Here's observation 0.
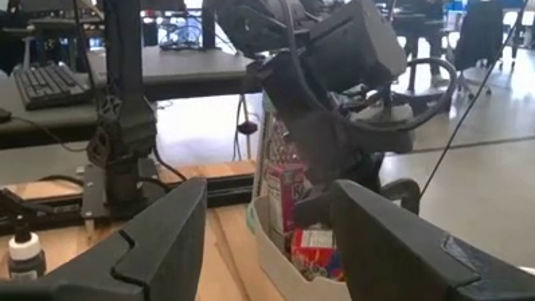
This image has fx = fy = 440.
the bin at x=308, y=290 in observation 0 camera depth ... 45.9 centimeters
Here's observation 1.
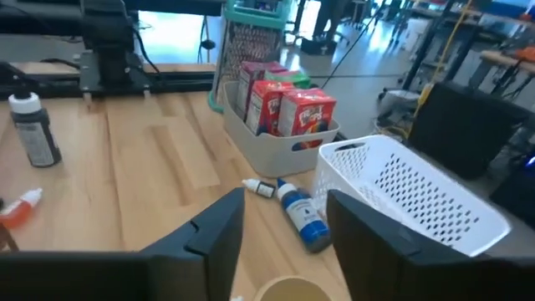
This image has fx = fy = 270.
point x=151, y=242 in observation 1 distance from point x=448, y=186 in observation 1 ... 37.1 centimeters
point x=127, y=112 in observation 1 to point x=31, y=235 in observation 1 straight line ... 27.8 centimeters
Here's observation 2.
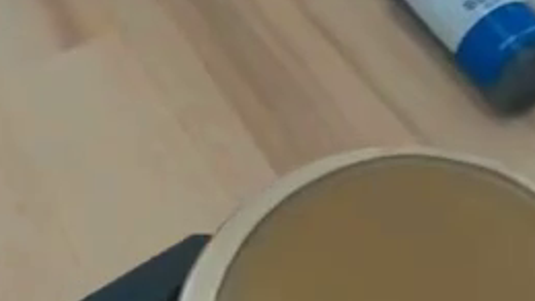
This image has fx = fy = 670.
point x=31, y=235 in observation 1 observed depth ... 28.3 centimeters
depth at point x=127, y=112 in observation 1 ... 50.7 centimeters
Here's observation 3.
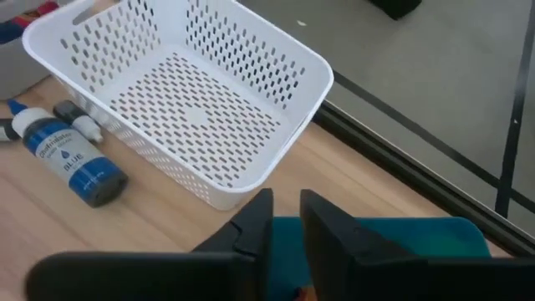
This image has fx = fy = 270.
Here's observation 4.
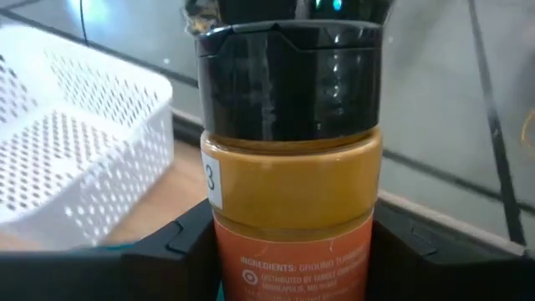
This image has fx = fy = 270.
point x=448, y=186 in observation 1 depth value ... 34.9 centimeters
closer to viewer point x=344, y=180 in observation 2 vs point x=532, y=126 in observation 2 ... point x=344, y=180 in observation 2
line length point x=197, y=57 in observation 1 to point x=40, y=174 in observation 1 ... 94.6 centimeters
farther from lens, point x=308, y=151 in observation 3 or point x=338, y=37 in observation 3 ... point x=338, y=37 in observation 3
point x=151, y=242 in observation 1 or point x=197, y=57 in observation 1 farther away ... point x=197, y=57 in observation 1
